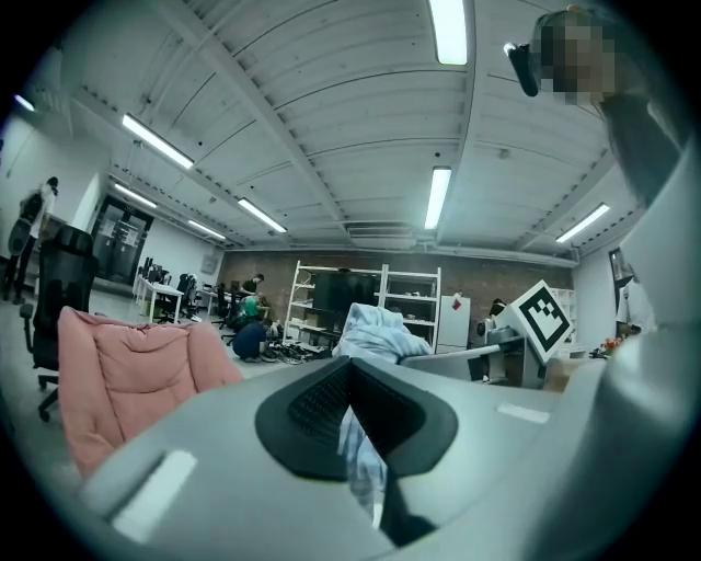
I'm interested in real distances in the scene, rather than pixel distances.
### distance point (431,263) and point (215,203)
531 centimeters

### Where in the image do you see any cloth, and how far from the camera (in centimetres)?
(379,329), 17 centimeters

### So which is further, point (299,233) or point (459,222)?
point (299,233)

